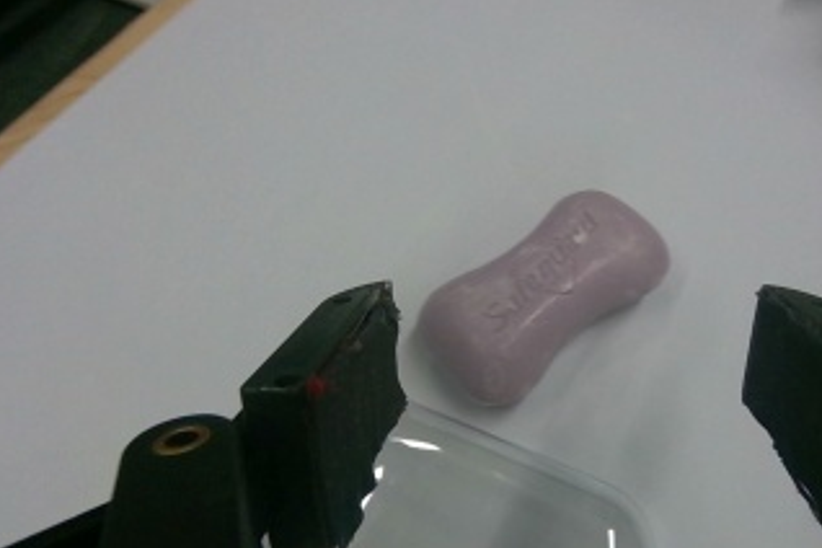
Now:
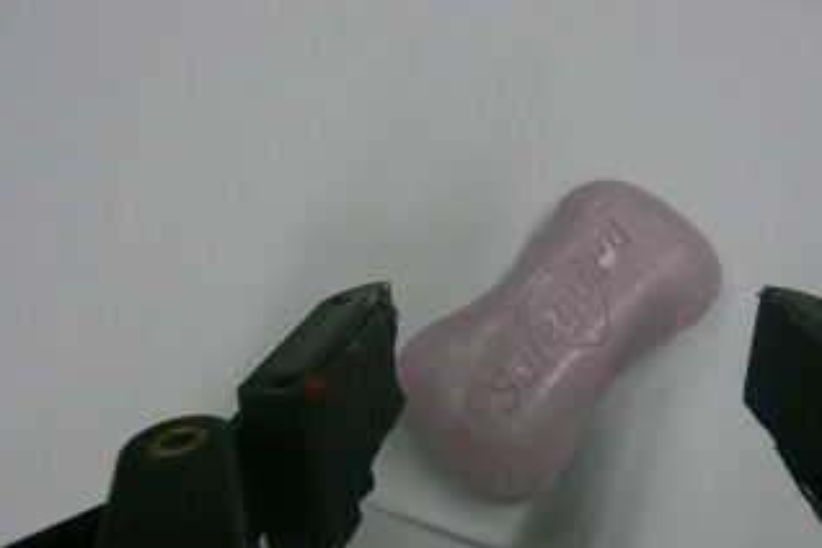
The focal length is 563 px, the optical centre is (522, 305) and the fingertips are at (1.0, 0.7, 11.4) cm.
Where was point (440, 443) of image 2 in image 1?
[445, 351]
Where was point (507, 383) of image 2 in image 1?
[499, 313]
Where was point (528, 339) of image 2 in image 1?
[517, 285]
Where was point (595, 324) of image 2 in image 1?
[566, 279]
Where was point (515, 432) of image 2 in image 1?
[501, 347]
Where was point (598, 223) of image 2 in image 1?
[576, 215]
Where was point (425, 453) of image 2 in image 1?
[432, 359]
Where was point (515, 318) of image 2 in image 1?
[510, 272]
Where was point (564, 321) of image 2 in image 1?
[544, 276]
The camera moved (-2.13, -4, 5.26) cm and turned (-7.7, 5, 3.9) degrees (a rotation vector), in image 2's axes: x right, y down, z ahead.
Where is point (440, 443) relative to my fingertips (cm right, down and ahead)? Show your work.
Same point in image 1: (445, 351)
Lens distortion: small
Without the rotation = (445, 351) rotated by (7.7, -5, -3.9) degrees = (395, 282)
Parallax in y = 282 - 443 = -161 px
Pixels from centre = 282 - 305 = -23 px
Depth = (focal length · move down - pixels from centre · move ahead) / parallax = (563 · (-4) - (-23) · 5.26) / (-161) = (-2252 - (-120.98)) / (-161) = -2131.02 / (-161) = 13.2 cm
Right of the camera = (x - centre x) · depth / focal length = (440 - 522) · 13.2 / 563 = -1.9 cm
Down from the camera = (y - centre y) · depth / focal length = (443 - 305) · 13.2 / 563 = 3.2 cm
From the fingertips = (right, down, depth) - fingertips = (-1.9, 3.2, 13.2) - (1.0, 0.7, 11.4) = (-2.9, 2.5, 1.8) cm
Between the fingers? no
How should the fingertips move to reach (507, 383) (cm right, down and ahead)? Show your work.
Same point in image 1: (499, 313)
Lens distortion: small
Without the rotation = (499, 313) rotated by (7.7, -5, -3.9) degrees = (447, 240)
Parallax in y = 240 - 383 = -143 px
Pixels from centre = 240 - 305 = -65 px
Depth = (focal length · move down - pixels from centre · move ahead) / parallax = (563 · (-4) - (-65) · 5.26) / (-143) = (-2252 - (-341.9)) / (-143) = -1910.1 / (-143) = 13.4 cm
Right of the camera = (x - centre x) · depth / focal length = (507 - 522) · 13.4 / 563 = -0.4 cm
Down from the camera = (y - centre y) · depth / focal length = (383 - 305) · 13.4 / 563 = 1.9 cm
From the fingertips = (right, down, depth) - fingertips = (-0.4, 1.9, 13.4) - (1.0, 0.7, 11.4) = (-1.4, 1.2, 2.0) cm
Between the fingers? no
